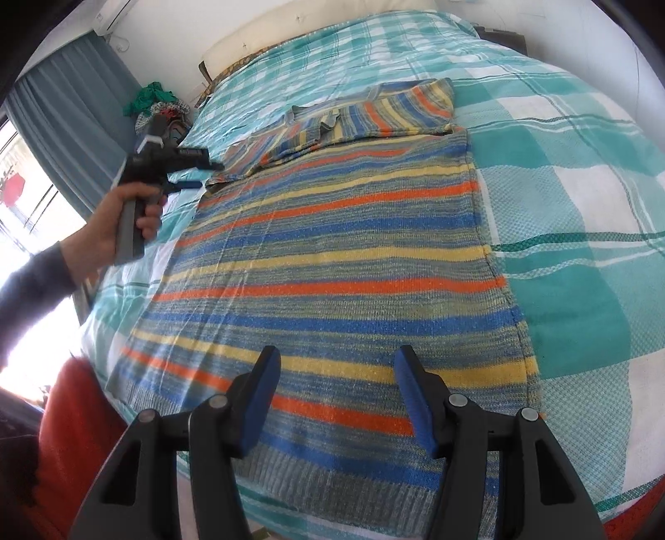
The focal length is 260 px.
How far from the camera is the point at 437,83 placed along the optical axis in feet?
0.861

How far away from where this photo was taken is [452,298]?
0.126 m

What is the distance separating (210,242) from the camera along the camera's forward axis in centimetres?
25.7

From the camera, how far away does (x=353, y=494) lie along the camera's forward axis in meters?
0.093

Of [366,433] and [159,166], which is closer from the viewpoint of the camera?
[366,433]

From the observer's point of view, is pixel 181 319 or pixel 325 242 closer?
pixel 325 242

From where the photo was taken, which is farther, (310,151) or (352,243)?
(310,151)

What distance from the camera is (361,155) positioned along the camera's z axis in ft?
0.768

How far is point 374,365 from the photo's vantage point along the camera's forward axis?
0.125 meters

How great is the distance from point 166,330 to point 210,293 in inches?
2.68

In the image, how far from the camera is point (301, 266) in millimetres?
183

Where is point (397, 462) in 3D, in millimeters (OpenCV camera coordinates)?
(28, 82, 95)

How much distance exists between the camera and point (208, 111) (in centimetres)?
118.0

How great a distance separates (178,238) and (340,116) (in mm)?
297

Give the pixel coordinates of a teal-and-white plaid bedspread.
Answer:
(561, 200)

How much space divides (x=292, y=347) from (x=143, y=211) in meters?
0.258

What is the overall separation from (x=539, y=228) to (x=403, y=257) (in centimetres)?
9.7

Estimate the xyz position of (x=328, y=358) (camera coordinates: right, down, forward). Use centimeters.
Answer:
(-0.4, 4.0, 13.7)
